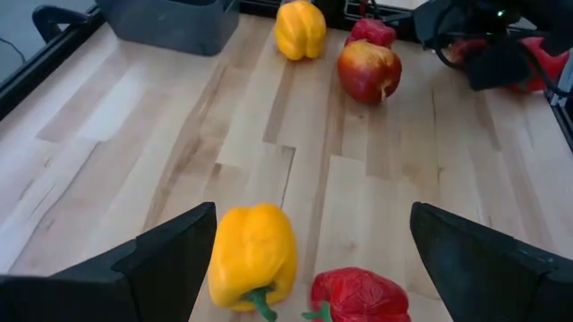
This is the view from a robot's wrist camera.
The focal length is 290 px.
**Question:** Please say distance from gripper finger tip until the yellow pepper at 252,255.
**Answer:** 0.120 m

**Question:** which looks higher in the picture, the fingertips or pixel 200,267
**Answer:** the fingertips

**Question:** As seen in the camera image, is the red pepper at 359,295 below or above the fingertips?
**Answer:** below

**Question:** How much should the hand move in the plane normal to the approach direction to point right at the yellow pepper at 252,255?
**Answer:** 0.037 m to the left, 0.080 m down

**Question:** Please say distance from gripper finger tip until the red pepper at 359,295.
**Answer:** 0.135 m

